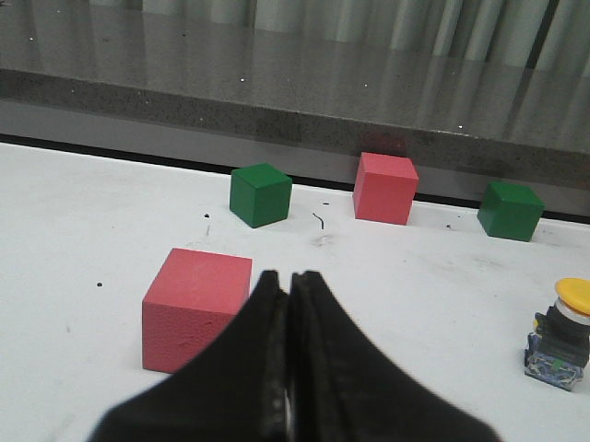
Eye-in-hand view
**Question:** what is distance of the spot at (484, 407) to the camera
Roughly is fine.
**Answer:** approximately 31 centimeters

**Question:** Can you tell if the spot at (425, 180) is closer to the camera than the spot at (270, 35)? Answer yes or no.
**Answer:** yes

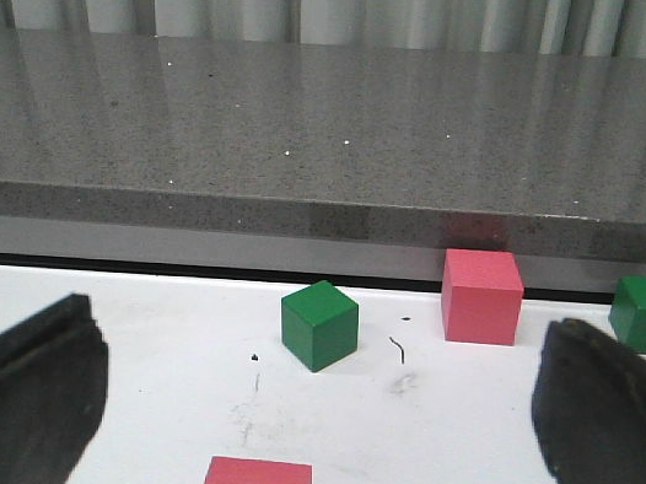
**Question:** what is distance of the spot at (644, 50) to the camera
Roughly is fine.
**Answer:** approximately 105 centimeters

**Question:** Can you tell if the spot at (468, 242) is closer to the camera than the spot at (463, 446)? Answer yes or no.
**Answer:** no

